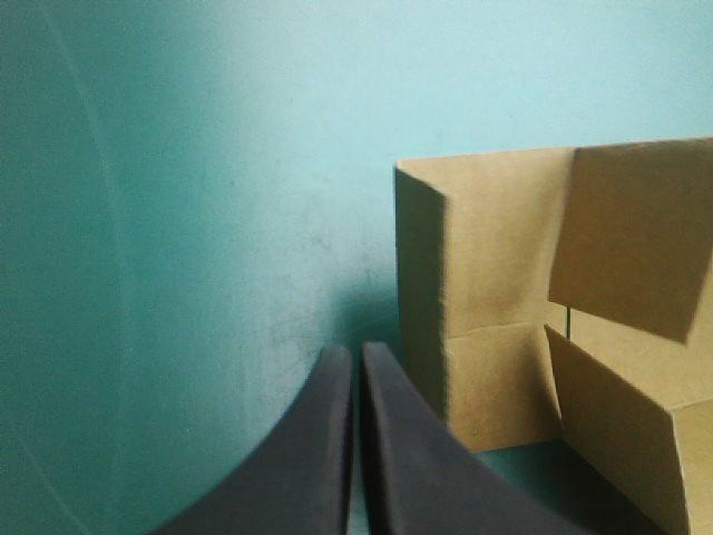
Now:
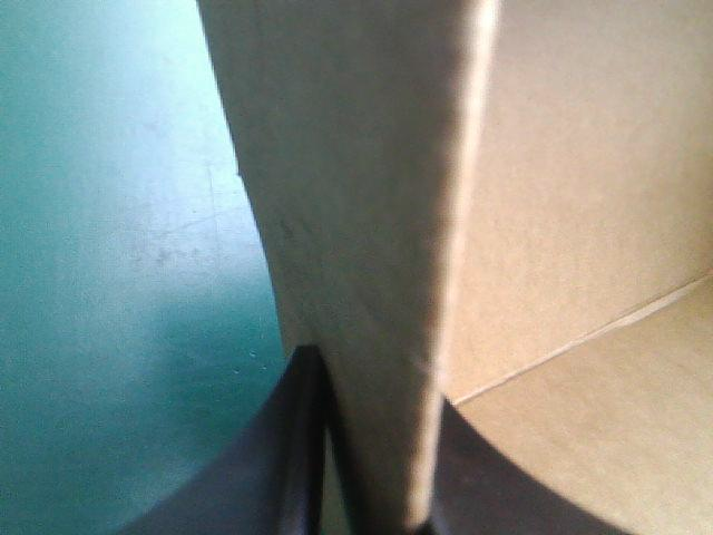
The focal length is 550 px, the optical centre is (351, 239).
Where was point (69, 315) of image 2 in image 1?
[255, 422]
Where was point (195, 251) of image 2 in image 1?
hidden
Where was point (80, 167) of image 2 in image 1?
[260, 281]
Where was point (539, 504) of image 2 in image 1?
on the gripper
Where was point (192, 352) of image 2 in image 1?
hidden
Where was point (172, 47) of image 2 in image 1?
[332, 167]
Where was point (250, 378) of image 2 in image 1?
hidden
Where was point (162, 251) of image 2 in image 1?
hidden
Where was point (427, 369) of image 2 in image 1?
moved
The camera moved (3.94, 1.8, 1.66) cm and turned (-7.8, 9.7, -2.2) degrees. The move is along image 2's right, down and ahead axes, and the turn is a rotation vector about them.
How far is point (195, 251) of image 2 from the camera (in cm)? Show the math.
In image 1: hidden, so can't triangulate
Depth ≈ 33.3 cm
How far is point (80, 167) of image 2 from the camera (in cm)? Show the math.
In image 1: (260, 281)
Lens distortion: small
With the camera's turn undone = (260, 281) rotated by (7.8, -9.7, 2.2) degrees = (160, 201)
Shift in x = 160 − 80 = 80 px
Pixels from centre = 160 − 351 = -191 px
Depth = (focal length × move right − pixels from centre × move ahead) / shift = (550 × 3.94 − (-191) × 1.66) / 80 = (2167 − (-317.06)) / 80 = 2484.06 / 80 = 31.1 cm
